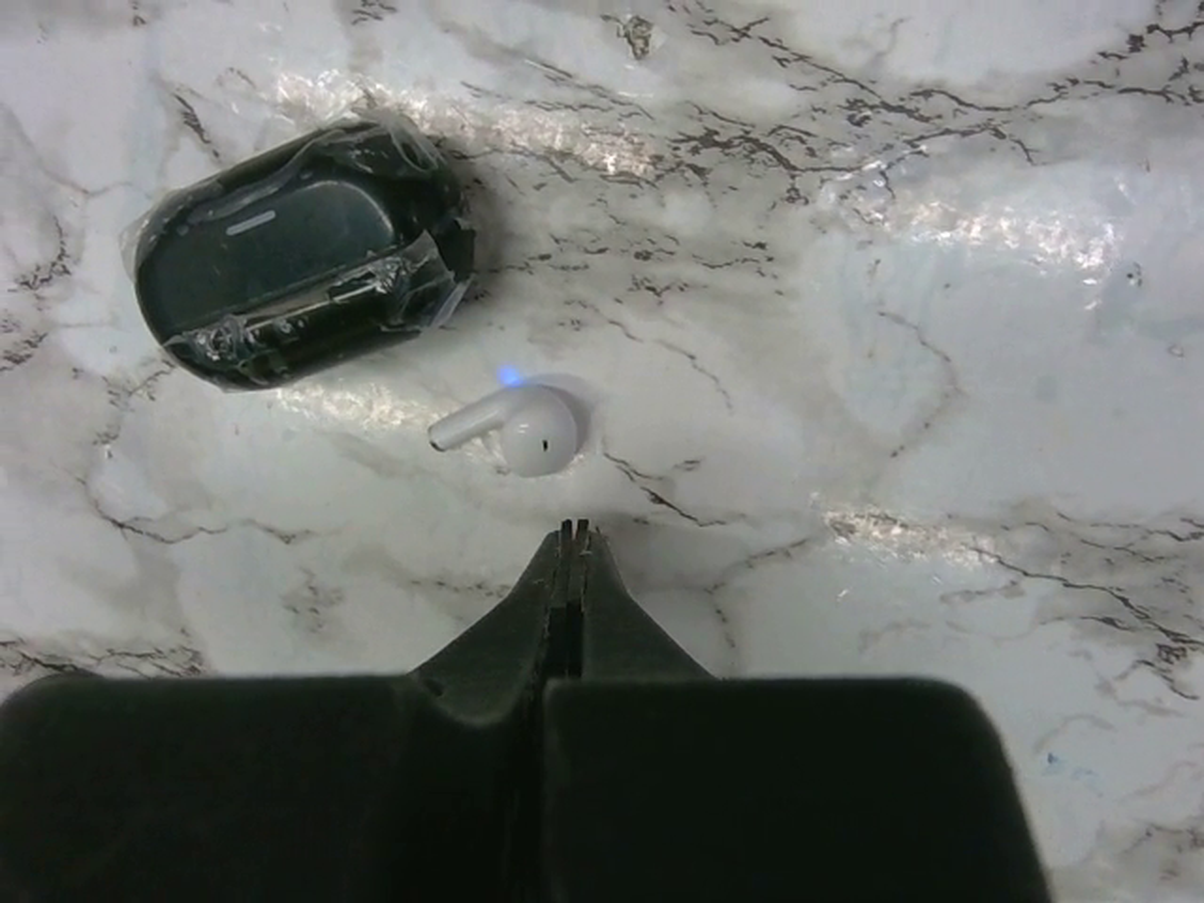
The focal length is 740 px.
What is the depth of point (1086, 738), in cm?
15.6
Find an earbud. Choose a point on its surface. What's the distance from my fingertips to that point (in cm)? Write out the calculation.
Where the fingertips would meet: at (576, 553), depth ~ 14.9 cm
Earbud: at (533, 414), depth ~ 15.1 cm
Forward = object depth - fingertip depth = 15.1 - 14.9 = 0.2 cm
Right of the fingertips ~ -0.9 cm
Down from the fingertips ~ -2.8 cm
Straight-line distance = sqrt(forward**2 + right**2 + down**2) = sqrt(0.2**2 + (-0.9)**2 + (-2.8)**2) = 2.9 cm
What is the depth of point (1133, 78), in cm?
12.3
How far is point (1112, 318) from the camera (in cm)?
13.3
